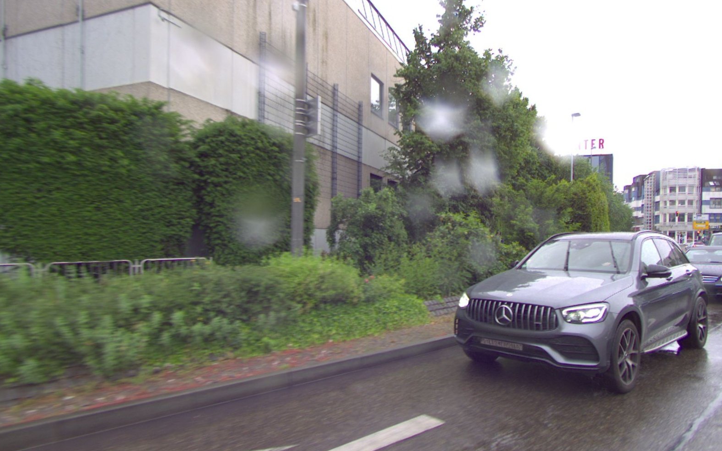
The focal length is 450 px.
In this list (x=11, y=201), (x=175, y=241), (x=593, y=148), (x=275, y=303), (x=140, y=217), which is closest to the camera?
(x=275, y=303)

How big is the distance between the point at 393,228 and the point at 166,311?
1028cm

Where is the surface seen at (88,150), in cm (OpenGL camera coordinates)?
(-481, 127, -823)

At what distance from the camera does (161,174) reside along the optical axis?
30.1ft

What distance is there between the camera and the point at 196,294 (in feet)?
17.3

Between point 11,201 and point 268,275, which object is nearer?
point 268,275

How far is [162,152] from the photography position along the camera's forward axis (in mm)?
9078

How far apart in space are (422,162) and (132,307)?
13.8m

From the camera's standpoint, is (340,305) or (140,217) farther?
(140,217)

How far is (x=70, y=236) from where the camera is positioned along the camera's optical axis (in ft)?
26.6

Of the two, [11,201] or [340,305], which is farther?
[11,201]

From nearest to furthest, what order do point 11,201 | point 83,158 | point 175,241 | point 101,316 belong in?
point 101,316 → point 11,201 → point 83,158 → point 175,241

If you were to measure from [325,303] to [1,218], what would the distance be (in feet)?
18.0

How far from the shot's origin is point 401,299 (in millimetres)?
7647

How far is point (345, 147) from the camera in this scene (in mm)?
19196

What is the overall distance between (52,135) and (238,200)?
3.45m

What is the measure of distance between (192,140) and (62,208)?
2710mm

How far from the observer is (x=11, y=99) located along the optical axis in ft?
25.2

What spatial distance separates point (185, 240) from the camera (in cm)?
1011

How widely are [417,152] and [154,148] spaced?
10494mm

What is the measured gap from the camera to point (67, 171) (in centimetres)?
805

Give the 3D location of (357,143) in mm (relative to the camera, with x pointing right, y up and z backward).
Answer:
(-126, 3508, -20396)

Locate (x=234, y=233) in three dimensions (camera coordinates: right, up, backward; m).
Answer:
(-2.76, -0.17, -10.02)
